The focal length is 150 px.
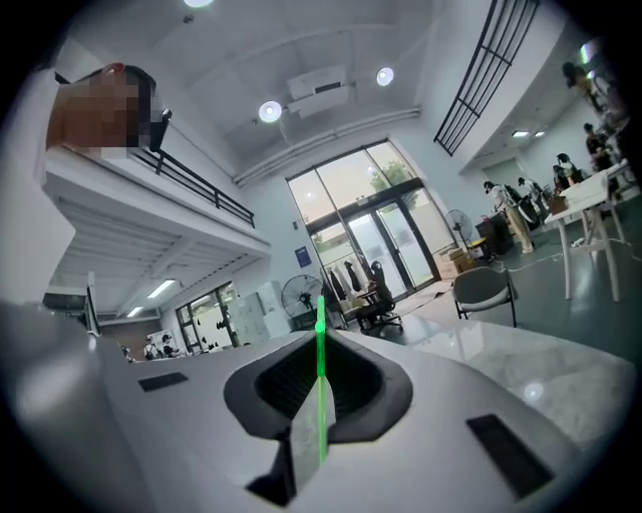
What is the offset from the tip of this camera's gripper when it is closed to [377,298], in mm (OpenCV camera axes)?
(966, 666, 2355)

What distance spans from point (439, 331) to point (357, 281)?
1801 mm

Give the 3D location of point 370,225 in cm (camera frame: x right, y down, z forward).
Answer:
(125.8, -77.8, 375.1)

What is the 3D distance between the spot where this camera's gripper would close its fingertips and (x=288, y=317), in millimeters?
3265

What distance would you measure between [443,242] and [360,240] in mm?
2247

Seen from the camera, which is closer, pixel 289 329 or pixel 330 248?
pixel 289 329

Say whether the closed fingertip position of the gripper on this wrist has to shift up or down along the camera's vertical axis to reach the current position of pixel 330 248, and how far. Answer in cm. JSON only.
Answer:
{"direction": "up", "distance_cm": 23.2}

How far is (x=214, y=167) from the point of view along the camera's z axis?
117.85 inches

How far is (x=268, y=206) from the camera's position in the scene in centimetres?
396.5

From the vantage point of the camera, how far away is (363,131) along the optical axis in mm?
3813

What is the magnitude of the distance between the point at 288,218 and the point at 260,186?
58.87 inches

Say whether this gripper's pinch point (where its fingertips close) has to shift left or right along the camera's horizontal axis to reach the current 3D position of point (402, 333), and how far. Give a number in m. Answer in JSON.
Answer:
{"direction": "right", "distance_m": 1.193}

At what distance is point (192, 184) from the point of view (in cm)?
203.6

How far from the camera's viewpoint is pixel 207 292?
3.941m

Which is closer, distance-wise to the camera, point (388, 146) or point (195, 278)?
point (195, 278)

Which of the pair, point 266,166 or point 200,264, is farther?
point 266,166

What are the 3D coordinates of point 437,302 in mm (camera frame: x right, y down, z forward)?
(2040, 808, 2225)

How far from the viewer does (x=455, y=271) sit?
250.2 cm

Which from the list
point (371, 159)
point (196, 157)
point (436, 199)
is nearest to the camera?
point (196, 157)

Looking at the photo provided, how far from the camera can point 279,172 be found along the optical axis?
162.78 inches

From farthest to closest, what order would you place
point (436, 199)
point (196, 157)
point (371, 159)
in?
point (371, 159) > point (436, 199) > point (196, 157)

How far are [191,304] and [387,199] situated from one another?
690.5 centimetres

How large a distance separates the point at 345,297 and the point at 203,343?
480.6cm

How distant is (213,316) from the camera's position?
3895 mm

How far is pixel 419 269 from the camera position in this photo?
337.8cm

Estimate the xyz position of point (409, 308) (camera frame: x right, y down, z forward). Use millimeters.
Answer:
(1732, 1023, 2656)

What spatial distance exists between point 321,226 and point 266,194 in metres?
1.887
